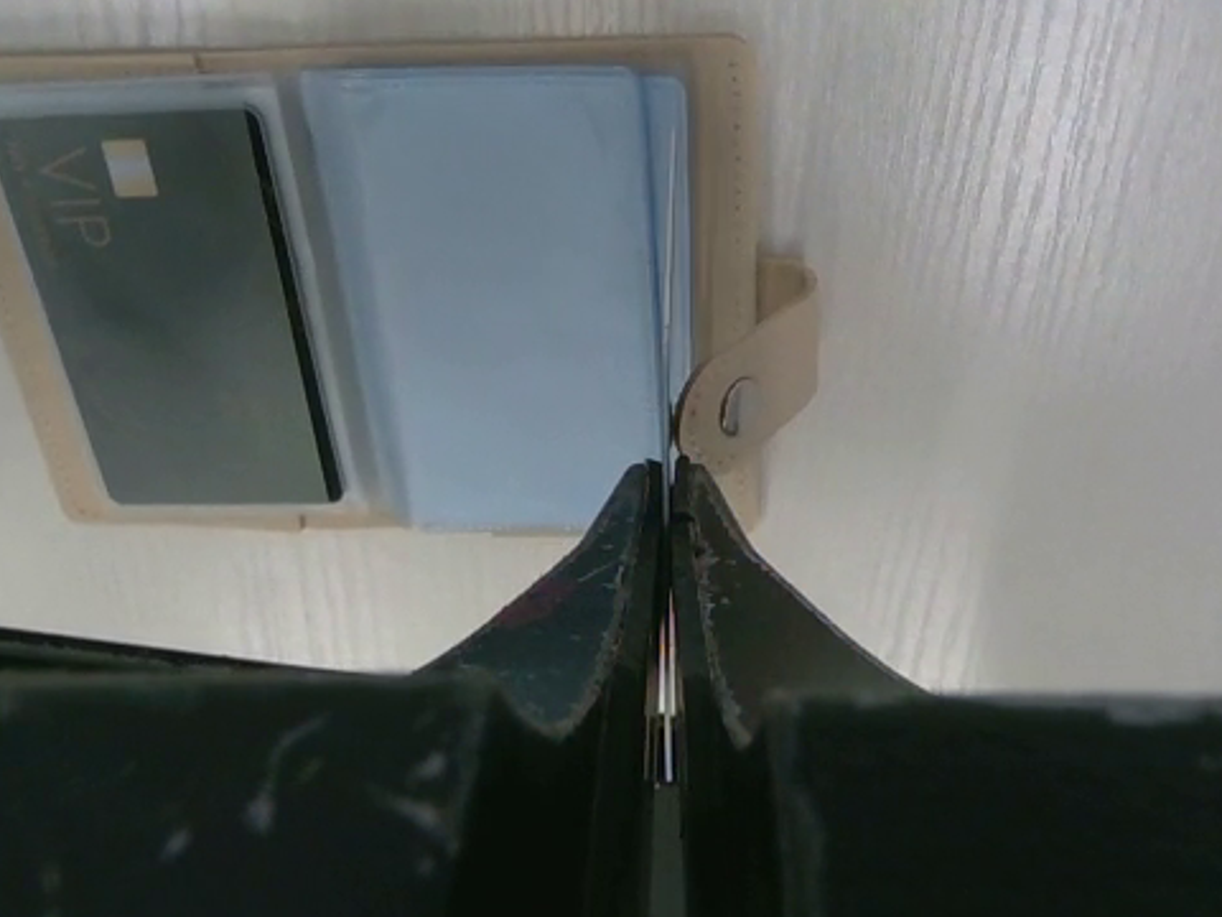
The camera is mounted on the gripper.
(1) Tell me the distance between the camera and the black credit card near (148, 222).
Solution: 0.193 m
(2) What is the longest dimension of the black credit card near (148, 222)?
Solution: 0.085 m
